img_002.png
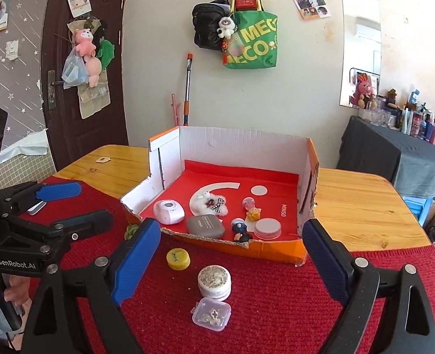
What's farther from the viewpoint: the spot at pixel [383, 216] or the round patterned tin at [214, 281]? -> spot at pixel [383, 216]
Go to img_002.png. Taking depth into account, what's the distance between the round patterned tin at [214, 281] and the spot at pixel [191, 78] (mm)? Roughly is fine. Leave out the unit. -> 1381
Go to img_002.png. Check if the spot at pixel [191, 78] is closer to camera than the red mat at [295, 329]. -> No.
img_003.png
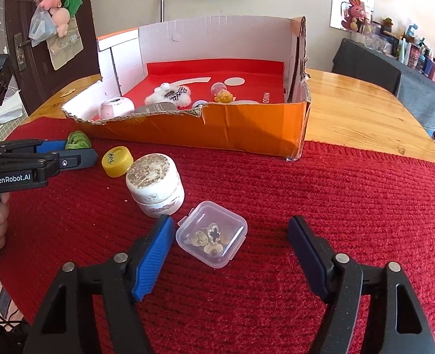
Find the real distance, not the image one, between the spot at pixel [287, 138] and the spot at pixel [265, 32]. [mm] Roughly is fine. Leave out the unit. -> 218
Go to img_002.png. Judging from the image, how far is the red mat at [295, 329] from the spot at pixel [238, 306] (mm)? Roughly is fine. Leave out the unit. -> 69
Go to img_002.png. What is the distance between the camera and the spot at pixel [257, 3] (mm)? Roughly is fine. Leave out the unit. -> 811
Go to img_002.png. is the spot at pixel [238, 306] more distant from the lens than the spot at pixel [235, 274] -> No.
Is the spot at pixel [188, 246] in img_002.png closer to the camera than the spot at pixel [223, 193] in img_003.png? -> No.
